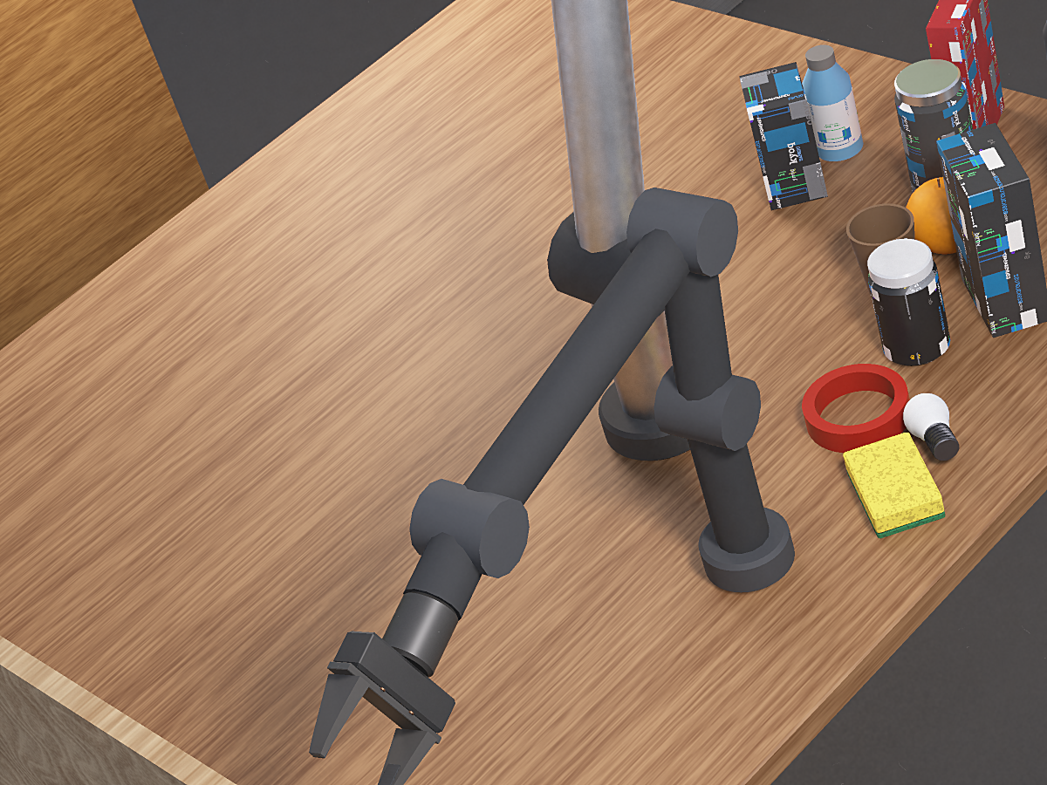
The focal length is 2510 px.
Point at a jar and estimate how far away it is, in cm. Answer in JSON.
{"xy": [929, 114], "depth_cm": 249.9}
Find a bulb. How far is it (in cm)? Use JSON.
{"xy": [931, 425], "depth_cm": 228.6}
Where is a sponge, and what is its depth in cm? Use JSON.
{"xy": [893, 485], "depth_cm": 224.7}
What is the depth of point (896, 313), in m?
2.360
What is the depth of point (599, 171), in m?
2.229
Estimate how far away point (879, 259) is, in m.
2.361
